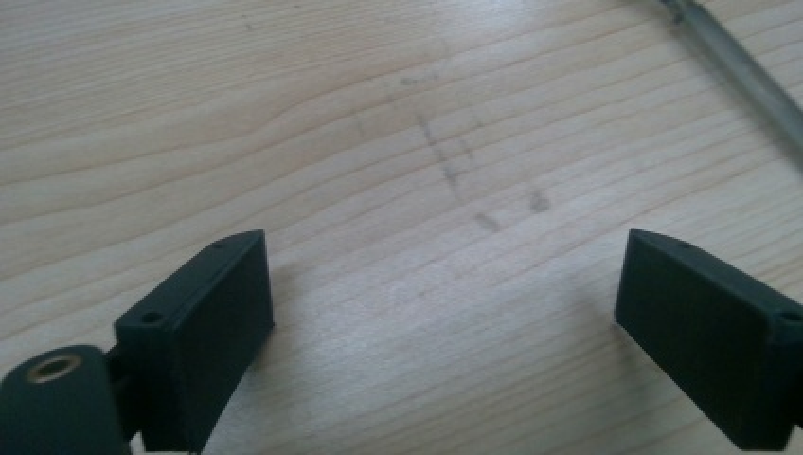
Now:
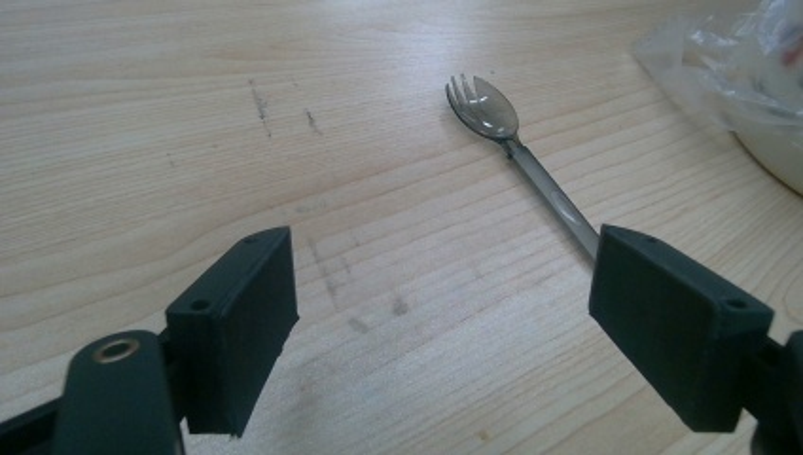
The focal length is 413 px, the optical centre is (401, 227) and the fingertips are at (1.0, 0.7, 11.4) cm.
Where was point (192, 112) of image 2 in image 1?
out of view
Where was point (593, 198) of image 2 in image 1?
[796, 76]
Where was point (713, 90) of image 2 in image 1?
out of view
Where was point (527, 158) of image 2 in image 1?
[702, 22]
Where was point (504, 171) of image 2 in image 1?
[668, 40]
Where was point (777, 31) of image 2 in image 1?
out of view
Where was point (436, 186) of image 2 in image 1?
[577, 58]
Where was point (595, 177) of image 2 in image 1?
[795, 50]
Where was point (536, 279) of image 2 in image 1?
[719, 177]
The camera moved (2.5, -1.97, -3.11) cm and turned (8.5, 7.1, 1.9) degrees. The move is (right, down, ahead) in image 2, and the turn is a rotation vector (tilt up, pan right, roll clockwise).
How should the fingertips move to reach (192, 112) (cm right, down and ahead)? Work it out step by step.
Match in image 1: out of view, so can't triangulate
Depth by eye ≈ 19.3 cm
Right of the camera = (x - centre x) · depth / focal length = (192 - 401) · 19.3 / 413 = -9.8 cm
Down from the camera = (y - centre y) · depth / focal length = (112 - 227) · 19.3 / 413 = -5.4 cm
From the fingertips = (right, down, depth) - fingertips = (-9.8, -5.4, 19.3) - (1.0, 0.7, 11.4) = (-10.8, -6.1, 7.9) cm
Between the fingers? no
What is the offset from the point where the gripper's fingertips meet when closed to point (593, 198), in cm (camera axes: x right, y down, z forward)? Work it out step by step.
Match in image 1: (796, 76)
Lens distortion: small
Corrected for the turn = (796, 76) rotated by (-8.5, -7.1, -1.9) degrees = (692, 143)
Shift in x = 692 - 593 = 99 px
Pixels from centre = 692 - 401 = 291 px
Depth = (focal length · move right - pixels from centre · move ahead) / shift = (413 · 2.5 - 291 · (-3.11)) / 99 = (1032.5 - (-905.01)) / 99 = 1937.51 / 99 = 19.6 cm
Right of the camera = (x - centre x) · depth / focal length = (593 - 401) · 19.6 / 413 = 9.1 cm
Down from the camera = (y - centre y) · depth / focal length = (198 - 227) · 19.6 / 413 = -1.4 cm
From the fingertips = (right, down, depth) - fingertips = (9.1, -1.4, 19.6) - (1.0, 0.7, 11.4) = (8.1, -2.1, 8.2) cm
Between the fingers? no
